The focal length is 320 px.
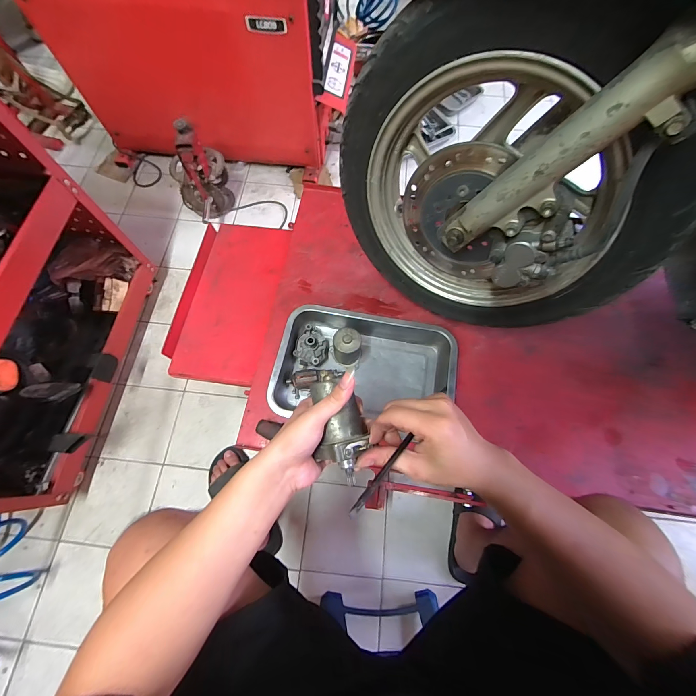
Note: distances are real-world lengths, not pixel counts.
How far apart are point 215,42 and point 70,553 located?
57.84 inches

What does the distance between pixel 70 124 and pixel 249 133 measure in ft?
2.114

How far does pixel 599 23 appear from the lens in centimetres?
24.6

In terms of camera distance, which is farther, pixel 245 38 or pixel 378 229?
pixel 245 38

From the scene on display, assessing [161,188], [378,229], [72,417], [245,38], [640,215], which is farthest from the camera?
[161,188]

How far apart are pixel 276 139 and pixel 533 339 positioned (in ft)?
3.565

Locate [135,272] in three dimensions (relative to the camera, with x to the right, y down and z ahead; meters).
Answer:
(-0.598, -0.213, 0.885)

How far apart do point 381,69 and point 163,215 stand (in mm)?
1008

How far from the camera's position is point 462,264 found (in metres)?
0.474

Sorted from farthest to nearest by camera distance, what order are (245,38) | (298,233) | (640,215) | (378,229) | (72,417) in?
(245,38) > (72,417) > (298,233) > (378,229) > (640,215)

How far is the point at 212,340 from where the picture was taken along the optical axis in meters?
0.619

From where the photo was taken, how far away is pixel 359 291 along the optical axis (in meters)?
0.642

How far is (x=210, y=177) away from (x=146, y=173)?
0.384 m

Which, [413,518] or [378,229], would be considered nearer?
[378,229]

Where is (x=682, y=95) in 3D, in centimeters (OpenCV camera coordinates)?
(24.4, -18.4, 23.0)

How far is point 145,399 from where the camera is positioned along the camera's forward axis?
881mm

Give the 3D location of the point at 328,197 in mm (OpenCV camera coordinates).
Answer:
(-46, -345, 721)

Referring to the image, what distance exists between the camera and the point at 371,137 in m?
0.426

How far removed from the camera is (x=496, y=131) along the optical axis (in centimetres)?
39.0

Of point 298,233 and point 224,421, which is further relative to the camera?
point 224,421

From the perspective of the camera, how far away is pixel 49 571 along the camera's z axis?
2.430ft

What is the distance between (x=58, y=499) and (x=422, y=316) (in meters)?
0.904

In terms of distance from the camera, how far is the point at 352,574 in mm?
743
